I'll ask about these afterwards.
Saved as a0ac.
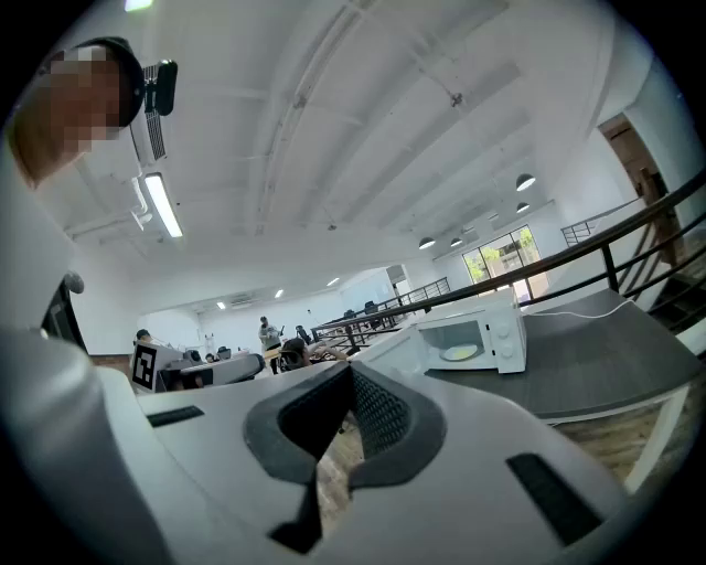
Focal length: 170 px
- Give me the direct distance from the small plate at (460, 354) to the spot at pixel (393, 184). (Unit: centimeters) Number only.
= 435
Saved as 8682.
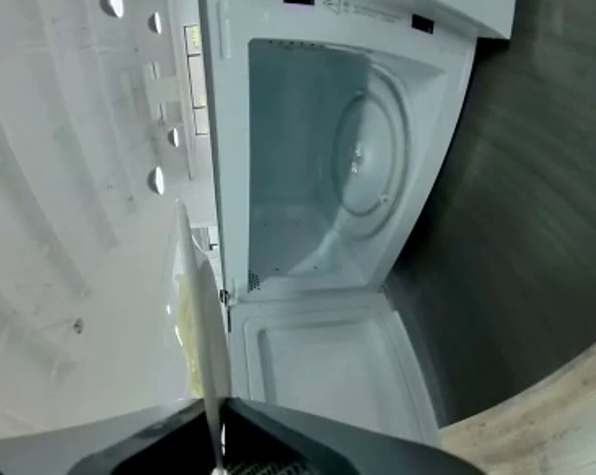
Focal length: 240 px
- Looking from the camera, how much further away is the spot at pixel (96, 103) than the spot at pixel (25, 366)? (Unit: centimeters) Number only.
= 219
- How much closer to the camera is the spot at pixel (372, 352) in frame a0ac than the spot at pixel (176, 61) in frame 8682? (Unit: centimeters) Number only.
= 450
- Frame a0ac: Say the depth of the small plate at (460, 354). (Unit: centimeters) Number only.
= 64
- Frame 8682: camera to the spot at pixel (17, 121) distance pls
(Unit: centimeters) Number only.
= 184
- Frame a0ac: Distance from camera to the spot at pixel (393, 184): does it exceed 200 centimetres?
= Yes
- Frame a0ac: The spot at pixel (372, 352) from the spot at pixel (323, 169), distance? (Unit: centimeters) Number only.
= 335
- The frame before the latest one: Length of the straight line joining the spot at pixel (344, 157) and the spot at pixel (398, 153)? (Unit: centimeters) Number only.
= 126
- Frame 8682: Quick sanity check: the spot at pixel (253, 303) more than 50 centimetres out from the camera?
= No
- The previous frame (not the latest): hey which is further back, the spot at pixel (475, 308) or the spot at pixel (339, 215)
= spot at pixel (339, 215)
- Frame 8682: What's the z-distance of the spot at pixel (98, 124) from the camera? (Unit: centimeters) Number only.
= 381
